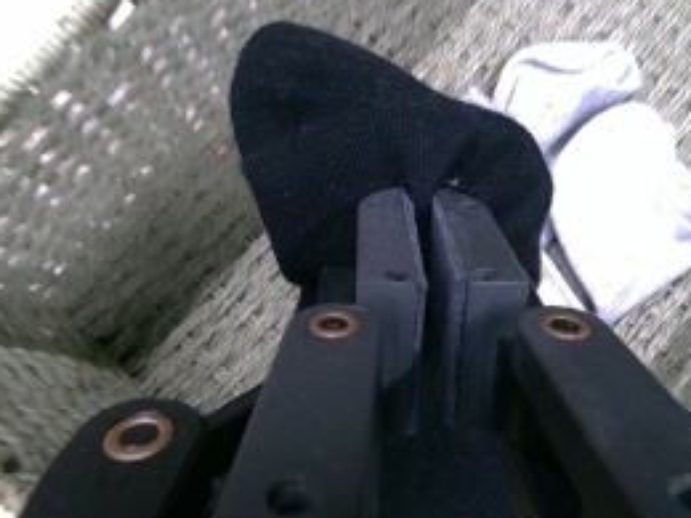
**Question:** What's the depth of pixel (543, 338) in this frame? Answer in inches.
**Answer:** 2.9 in

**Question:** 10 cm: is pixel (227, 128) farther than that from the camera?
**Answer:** Yes

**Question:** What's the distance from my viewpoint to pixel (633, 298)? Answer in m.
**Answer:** 0.231 m

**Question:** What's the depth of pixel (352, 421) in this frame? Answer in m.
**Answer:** 0.061 m

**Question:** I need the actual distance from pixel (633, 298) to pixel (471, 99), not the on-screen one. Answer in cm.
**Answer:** 10.7 cm

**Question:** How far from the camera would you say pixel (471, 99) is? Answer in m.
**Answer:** 0.240 m

